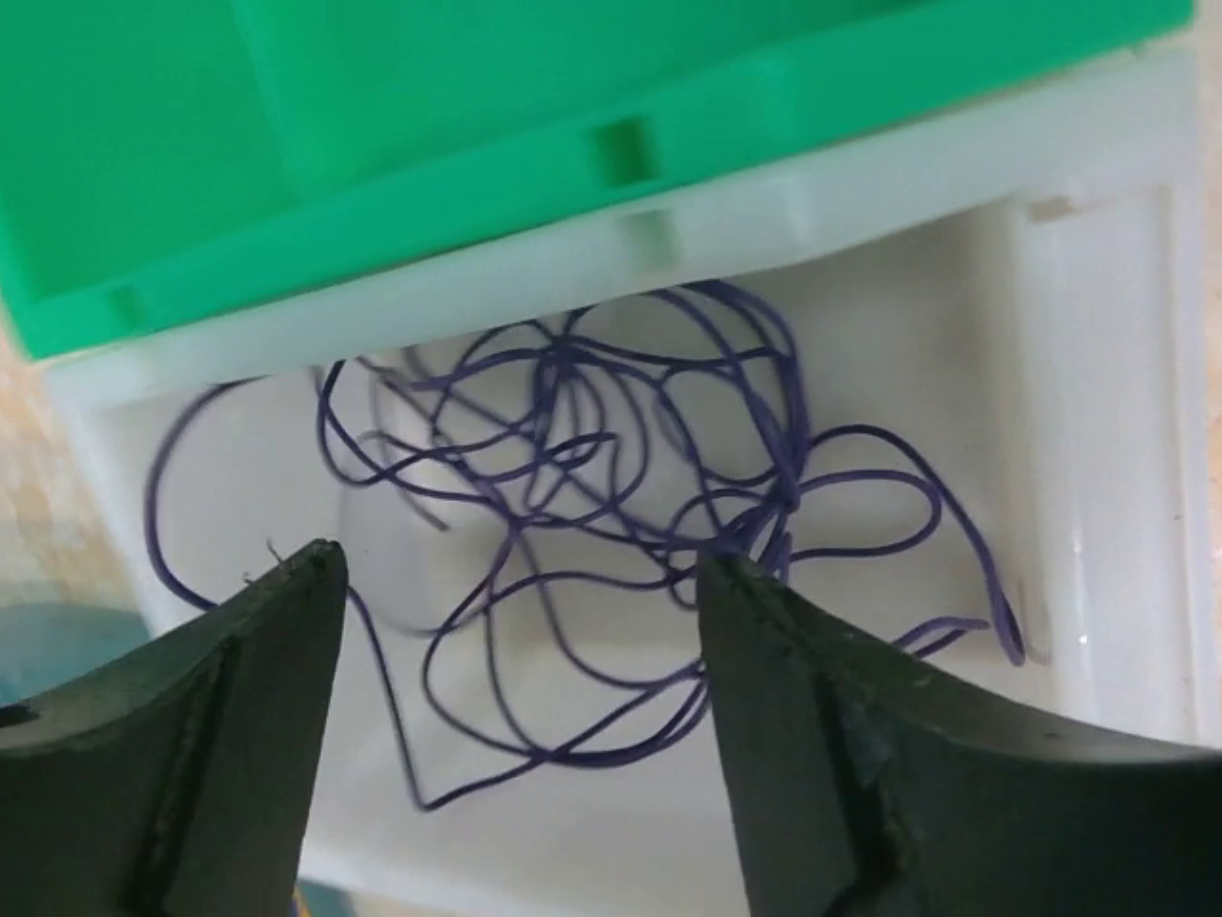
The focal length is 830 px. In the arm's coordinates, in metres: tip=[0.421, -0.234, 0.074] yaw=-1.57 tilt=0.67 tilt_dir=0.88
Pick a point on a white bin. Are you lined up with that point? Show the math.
White bin: at (969, 247)
Going straight down, the gripper lands at: (621, 473)
Gap right in the image ≈ 0.056 m
Gap up in the image ≈ 0.053 m
Image right, in the arm's axes = (cos(yaw), sin(yaw)) = (cos(-1.57), sin(-1.57)) = (0.001, -1.000)
Image up, in the arm's axes = (-sin(yaw), cos(yaw)) = (1.000, 0.001)
Move = gap right × image right + gap up × image up = 0.056 × (0.001, -1.000) + 0.053 × (1.000, 0.001) = (0.053, -0.056) m
Goal = tip + move = (0.421, -0.234) + (0.053, -0.056) = (0.474, -0.290) m
Length of the move = √(0.053² + (-0.056)²) = 0.077 m
Lined up (within 0.02 m)? 0.077 ≥ 0.02, so no
